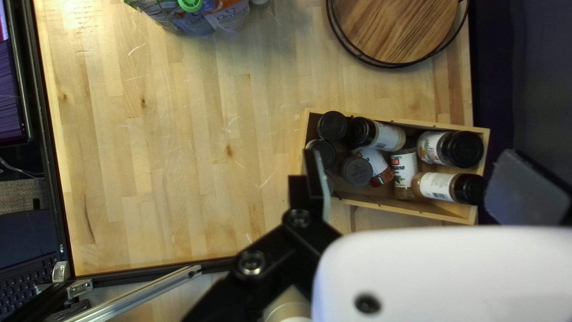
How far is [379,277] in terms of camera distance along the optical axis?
78 mm

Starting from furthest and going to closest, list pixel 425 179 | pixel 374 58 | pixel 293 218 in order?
pixel 374 58 → pixel 425 179 → pixel 293 218

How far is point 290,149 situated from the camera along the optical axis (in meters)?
0.581

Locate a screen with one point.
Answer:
(10, 95)

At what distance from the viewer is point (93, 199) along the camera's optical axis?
57.1cm

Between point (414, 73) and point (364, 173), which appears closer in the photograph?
point (364, 173)

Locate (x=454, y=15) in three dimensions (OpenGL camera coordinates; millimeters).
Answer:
(307, 247, -549)

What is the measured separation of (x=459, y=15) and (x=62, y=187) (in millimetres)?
775

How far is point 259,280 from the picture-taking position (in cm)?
10.0

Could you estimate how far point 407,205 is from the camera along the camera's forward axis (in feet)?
1.712

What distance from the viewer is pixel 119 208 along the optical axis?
57.4 centimetres

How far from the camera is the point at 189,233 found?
1.915 feet

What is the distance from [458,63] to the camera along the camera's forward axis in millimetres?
582

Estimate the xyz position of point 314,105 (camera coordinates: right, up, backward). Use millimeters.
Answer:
(65, 93, -576)

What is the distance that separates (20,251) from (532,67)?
48.37 inches

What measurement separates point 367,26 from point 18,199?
44.45 inches

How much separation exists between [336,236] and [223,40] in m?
0.528

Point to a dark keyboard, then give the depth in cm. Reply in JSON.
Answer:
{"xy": [26, 283], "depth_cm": 75.4}
